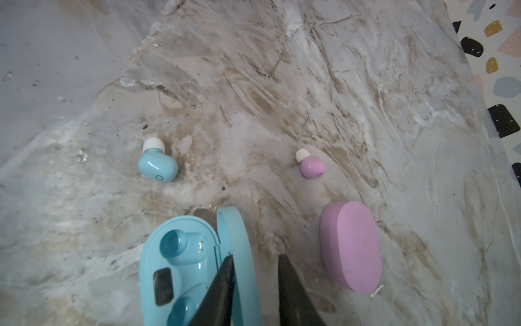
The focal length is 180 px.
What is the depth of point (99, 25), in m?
0.12
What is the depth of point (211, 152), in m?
0.13
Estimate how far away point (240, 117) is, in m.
0.15
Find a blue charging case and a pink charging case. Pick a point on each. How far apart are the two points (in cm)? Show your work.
Blue charging case: pixel (183, 271), depth ≈ 9.3 cm
Pink charging case: pixel (352, 245), depth ≈ 12.9 cm
Gap across the image ≈ 10.5 cm
Depth gap = 12.9 - 9.3 = 3.6 cm
Total distance = sqrt(gap across the image^2 + depth gap^2) = sqrt(10.5^2 + 3.6^2) = 11.1 cm
